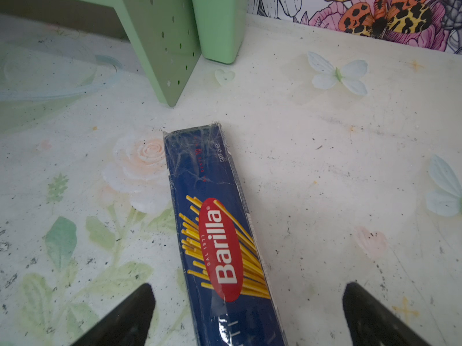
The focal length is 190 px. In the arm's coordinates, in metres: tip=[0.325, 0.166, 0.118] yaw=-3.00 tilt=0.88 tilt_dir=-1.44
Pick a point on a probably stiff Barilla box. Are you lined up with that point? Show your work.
Probably stiff Barilla box: pixel (236, 319)
Spot straight below the gripper: (244, 285)
Offset right in the image ≈ -0.007 m
Offset up in the image ≈ -0.021 m
Image right, in the arm's axes = (cos(yaw), sin(yaw)) = (cos(-3.00), sin(-3.00)) = (-0.990, -0.141)
Image up, in the arm's axes = (-sin(yaw), cos(yaw)) = (0.141, -0.990)
Move = offset right · image right + offset up · image up = -0.007 · (-0.990, -0.141) + (-0.021) · (0.141, -0.990) = (0.004, 0.022) m
Target = tip + move = (0.325, 0.166) + (0.004, 0.022) = (0.329, 0.188) m
Distance to move = √(0.004² + 0.022²) = 0.022 m
Lined up (within 0.02 m)? 0.022 ≥ 0.02, so no
